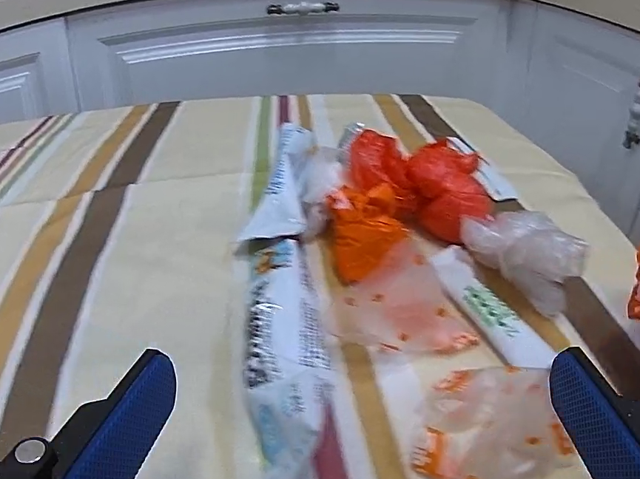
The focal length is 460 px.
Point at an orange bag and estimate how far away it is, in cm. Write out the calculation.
Position in the image: (368, 228)
Edges: (333, 236), (406, 228)
Span in the image = sqrt((406 - 333)^2 + (236 - 228)^2) = 73 px
Physical span: about 3.9 cm
Distance from the camera = focal length * physical span / span in the image = 460 * 3.9 / 73 = 24.6 cm
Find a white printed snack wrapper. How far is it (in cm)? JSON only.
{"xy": [286, 364], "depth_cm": 16.5}
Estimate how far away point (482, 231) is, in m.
0.230
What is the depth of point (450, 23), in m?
0.771
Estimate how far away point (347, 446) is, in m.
0.161
